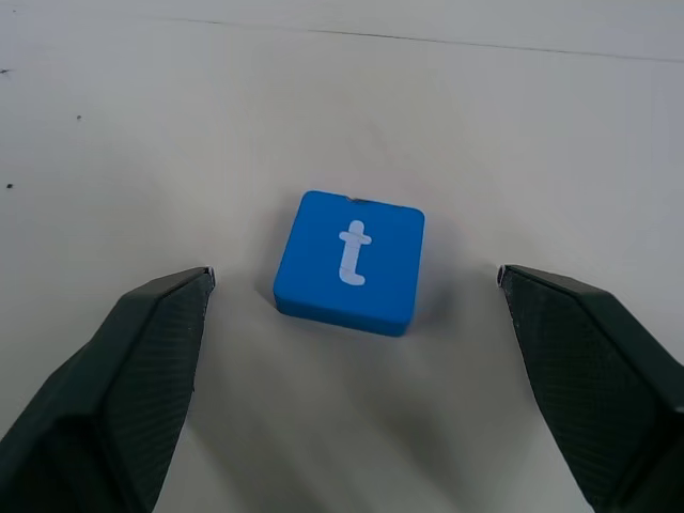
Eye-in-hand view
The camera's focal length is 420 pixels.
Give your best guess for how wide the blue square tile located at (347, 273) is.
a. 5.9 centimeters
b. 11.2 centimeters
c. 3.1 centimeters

c. 3.1 centimeters

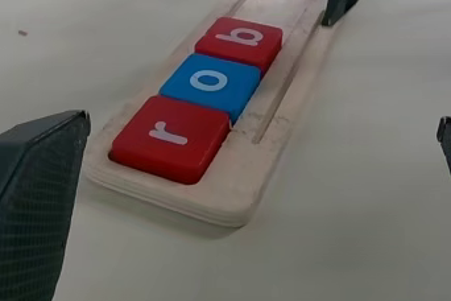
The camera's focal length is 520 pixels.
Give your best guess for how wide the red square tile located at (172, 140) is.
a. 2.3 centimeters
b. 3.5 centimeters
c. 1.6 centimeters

b. 3.5 centimeters

